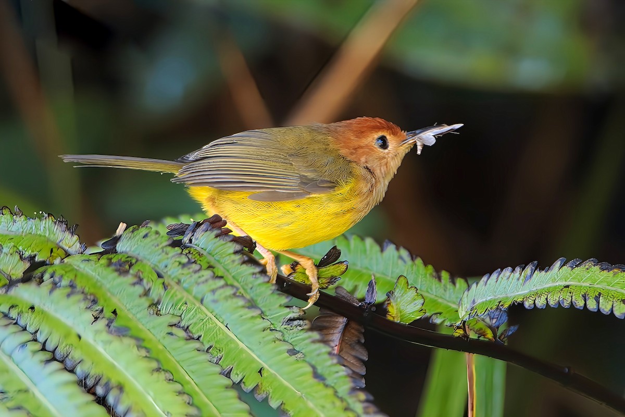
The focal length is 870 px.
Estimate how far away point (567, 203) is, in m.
0.332
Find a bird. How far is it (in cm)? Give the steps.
Pixel: (290, 179)
Opposite edges: (65, 160), (459, 126)
Apparent size = sqrt((459 - 65)^2 + (160 - 126)^2) = 395 px
Physical size: about 11.7 cm
Distance from the camera = focal length * physical size / apparent size = 870 * 11.7 / 395 = 25.8 cm
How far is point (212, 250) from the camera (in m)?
0.192
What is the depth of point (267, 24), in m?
0.337
